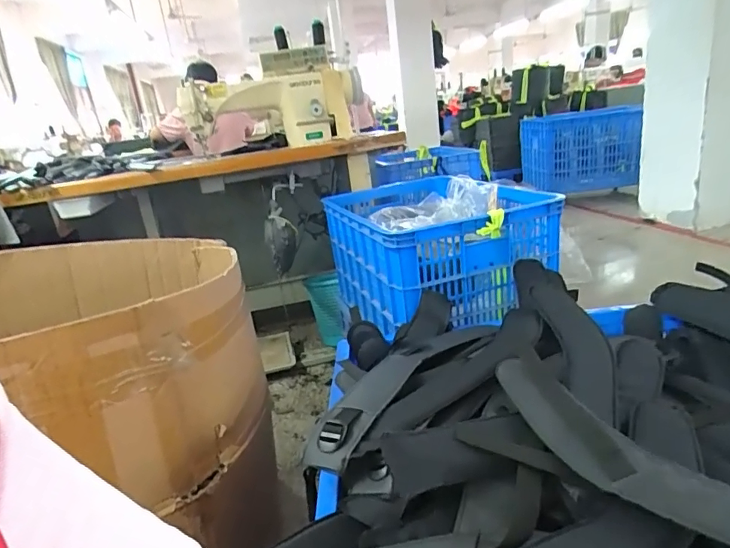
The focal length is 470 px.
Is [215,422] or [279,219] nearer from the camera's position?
[215,422]

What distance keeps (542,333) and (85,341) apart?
24.80 inches

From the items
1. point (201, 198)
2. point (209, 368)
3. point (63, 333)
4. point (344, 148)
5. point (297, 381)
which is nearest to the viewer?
point (63, 333)

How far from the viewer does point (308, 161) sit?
1446mm

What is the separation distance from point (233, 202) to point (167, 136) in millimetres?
1013

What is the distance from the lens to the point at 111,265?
1035 mm

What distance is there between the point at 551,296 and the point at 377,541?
1.763ft

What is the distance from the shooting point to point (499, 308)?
3.321ft

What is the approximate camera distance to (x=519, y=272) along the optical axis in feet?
3.078

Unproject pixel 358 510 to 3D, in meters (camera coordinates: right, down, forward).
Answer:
(-0.007, 0.247, 0.493)

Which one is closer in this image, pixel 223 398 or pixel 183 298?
pixel 183 298

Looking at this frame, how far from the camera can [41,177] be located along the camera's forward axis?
132.3 cm

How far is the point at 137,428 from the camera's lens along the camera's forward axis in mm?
575

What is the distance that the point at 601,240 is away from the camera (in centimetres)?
241.9

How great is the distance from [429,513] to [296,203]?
4.714 ft

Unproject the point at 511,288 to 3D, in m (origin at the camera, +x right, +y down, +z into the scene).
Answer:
(0.312, 0.030, 1.002)

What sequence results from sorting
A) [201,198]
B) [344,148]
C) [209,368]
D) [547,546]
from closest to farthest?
1. [547,546]
2. [209,368]
3. [344,148]
4. [201,198]

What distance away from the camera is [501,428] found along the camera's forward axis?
543 mm

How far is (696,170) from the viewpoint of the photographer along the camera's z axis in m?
2.391

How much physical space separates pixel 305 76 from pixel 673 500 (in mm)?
1401

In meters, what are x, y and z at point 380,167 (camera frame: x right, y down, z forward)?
(0.062, -0.435, 1.932)

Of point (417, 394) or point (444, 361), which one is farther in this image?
point (444, 361)

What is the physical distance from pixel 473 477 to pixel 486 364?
20.1cm
